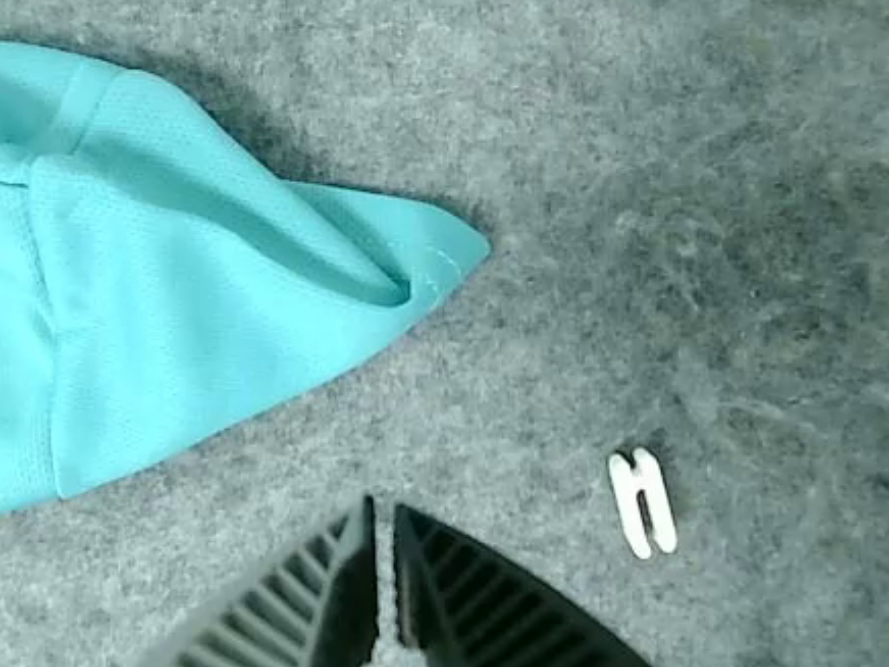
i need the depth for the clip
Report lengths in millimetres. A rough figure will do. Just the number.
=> 187
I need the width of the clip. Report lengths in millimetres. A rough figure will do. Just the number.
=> 10
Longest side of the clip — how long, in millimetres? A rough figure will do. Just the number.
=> 19
